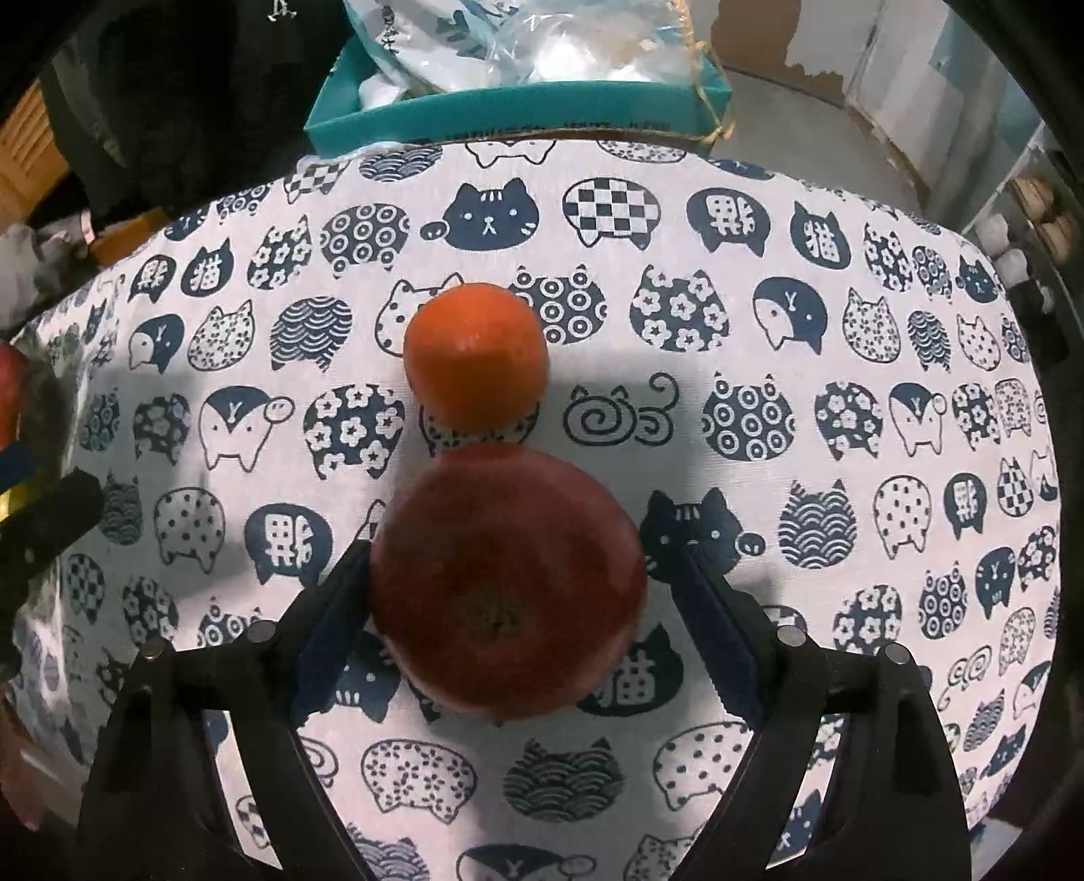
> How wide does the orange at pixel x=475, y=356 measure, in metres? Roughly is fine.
Somewhere near 0.04 m.
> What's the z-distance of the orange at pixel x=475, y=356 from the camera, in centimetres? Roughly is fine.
Close to 11 cm.
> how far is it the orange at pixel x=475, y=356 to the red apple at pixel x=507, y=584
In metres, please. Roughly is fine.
Best guess: 0.06 m.
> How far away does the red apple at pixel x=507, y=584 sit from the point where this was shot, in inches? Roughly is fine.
Maybe 3 in.
